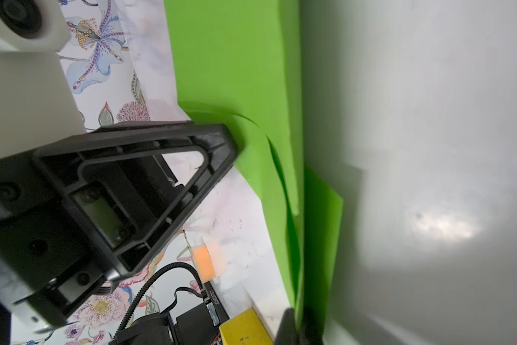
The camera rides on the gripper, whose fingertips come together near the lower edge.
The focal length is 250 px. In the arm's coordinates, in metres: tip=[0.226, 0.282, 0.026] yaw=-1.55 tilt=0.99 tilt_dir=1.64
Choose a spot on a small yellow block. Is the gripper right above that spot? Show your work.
Small yellow block: pixel (245, 339)
Spot straight below the gripper: (325, 300)
Offset right in the picture ≈ -0.066 m
Offset up in the picture ≈ -0.106 m
Picture right, in the arm's axes = (cos(yaw), sin(yaw)) = (cos(-1.55), sin(-1.55)) = (0.021, -1.000)
Picture up, in the arm's axes = (-sin(yaw), cos(yaw)) = (1.000, 0.021)
Move = offset right * picture right + offset up * picture up = -0.066 * (0.021, -1.000) + (-0.106) * (1.000, 0.021) = (-0.107, 0.064) m
Target = tip + move = (0.226, 0.282) + (-0.107, 0.064) = (0.119, 0.346) m
Distance to move = sqrt((-0.107)^2 + 0.064^2) = 0.125 m
Lined up (within 0.02 m)? 0.125 >= 0.02, so no
